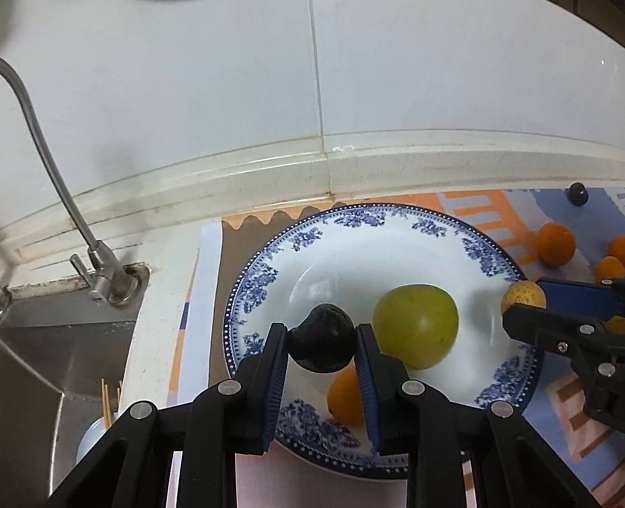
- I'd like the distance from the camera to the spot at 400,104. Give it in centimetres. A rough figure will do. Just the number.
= 26
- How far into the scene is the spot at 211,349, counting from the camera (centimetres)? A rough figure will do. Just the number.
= 19
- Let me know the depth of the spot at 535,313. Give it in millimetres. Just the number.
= 104
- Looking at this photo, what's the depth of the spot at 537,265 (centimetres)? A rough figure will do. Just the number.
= 21
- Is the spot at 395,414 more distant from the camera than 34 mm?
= yes
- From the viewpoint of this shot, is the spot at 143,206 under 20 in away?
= yes
